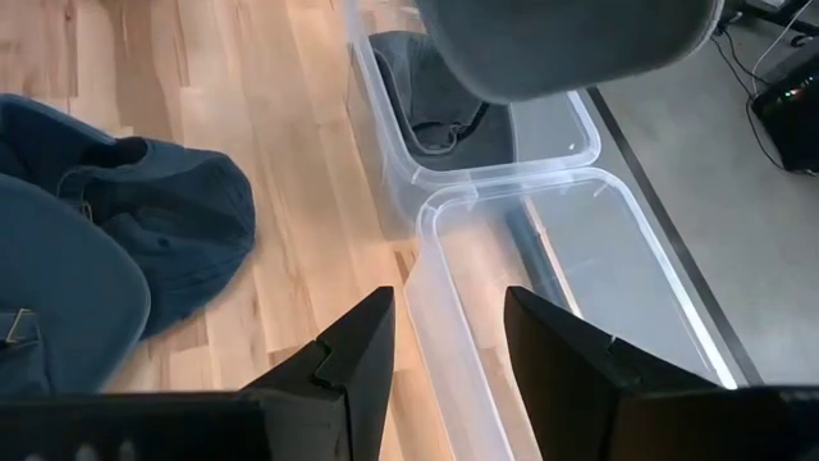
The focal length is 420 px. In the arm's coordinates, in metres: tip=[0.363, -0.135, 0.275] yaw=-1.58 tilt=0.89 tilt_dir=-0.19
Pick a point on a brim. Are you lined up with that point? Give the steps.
Brim: pixel (72, 277)
Going straight down, the gripper lands at: (350, 413)
Error right in the picture ≈ -0.215 m
Error up in the picture ≈ 0.080 m
Picture right, in the arm's axes = (cos(yaw), sin(yaw)) = (cos(-1.58), sin(-1.58)) = (-0.009, -1.000)
Picture up, in the arm's axes = (-sin(yaw), cos(yaw)) = (1.000, -0.009)
Move = error right × picture right + error up × picture up = -0.215 × (-0.009, -1.000) + 0.080 × (1.000, -0.009) = (0.082, 0.214) m
Goal = tip + move = (0.363, -0.135) + (0.082, 0.214) = (0.445, 0.079) m
Length of the move = √(0.082² + 0.214²) = 0.229 m
Lined up (within 0.02 m)? 0.229 ≥ 0.02, so no
